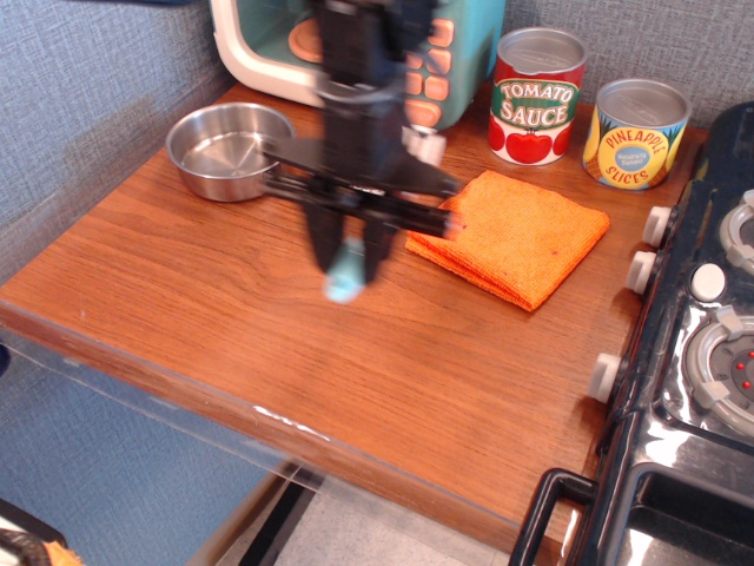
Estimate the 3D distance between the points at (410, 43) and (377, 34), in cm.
1.7
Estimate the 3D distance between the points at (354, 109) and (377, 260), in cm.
8.7
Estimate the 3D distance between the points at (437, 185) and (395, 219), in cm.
2.6
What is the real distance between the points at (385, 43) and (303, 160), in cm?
7.8
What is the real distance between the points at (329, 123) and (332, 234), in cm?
6.7
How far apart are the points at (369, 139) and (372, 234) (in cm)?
5.1
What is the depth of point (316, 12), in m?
0.299
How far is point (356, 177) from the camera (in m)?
0.335
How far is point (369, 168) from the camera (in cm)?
32.9
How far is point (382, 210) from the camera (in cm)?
34.4
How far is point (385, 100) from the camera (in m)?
0.302
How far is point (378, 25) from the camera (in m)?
0.281
